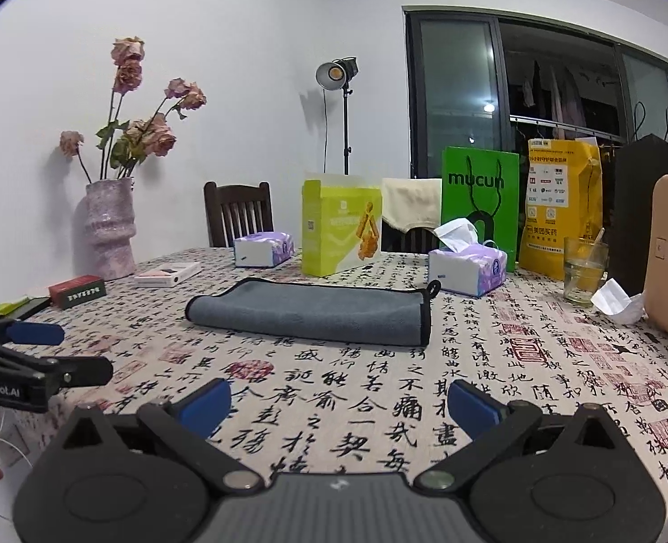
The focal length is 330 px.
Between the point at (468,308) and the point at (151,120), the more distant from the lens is the point at (151,120).
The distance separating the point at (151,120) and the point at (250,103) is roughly eighty-two centimetres.
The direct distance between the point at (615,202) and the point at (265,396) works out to eighty-three centimetres.
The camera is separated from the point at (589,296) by forty-three centimetres.
